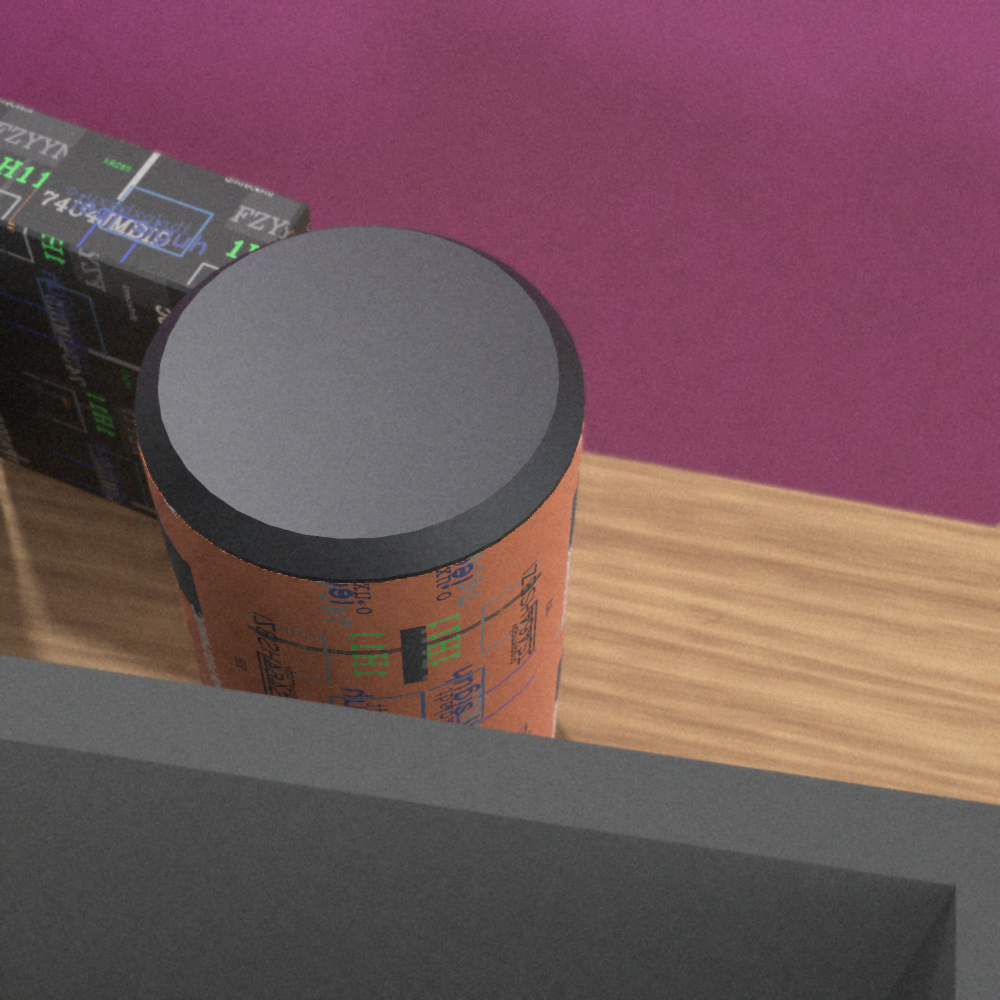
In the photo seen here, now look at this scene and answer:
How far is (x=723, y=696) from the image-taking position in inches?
13.89

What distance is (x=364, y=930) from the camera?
7.23 inches

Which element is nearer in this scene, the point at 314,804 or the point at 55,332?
the point at 314,804

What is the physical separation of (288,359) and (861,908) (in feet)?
0.41

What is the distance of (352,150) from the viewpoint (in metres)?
0.65

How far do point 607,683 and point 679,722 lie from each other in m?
0.02

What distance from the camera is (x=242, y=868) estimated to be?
174 mm

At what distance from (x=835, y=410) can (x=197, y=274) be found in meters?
0.46

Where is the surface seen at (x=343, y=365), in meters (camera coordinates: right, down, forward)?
(-0.023, -0.020, 0.245)

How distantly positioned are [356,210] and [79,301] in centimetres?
36.9

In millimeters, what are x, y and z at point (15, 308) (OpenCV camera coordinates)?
(-95, -37, 329)

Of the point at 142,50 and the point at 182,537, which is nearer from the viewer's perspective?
the point at 182,537

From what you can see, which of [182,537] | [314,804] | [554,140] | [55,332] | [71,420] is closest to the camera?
[314,804]

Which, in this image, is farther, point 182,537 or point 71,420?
point 71,420

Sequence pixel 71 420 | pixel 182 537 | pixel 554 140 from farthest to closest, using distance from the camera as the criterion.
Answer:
pixel 554 140 > pixel 71 420 > pixel 182 537

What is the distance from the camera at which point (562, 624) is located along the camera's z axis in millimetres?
287

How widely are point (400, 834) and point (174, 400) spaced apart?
0.327ft

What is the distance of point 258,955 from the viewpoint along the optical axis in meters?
0.20

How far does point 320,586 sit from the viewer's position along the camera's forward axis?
0.23m

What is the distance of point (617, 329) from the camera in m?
0.70

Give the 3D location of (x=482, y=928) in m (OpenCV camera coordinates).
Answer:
(-0.002, 0.045, 0.178)

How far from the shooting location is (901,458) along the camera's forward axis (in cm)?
73.1

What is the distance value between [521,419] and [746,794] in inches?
3.75
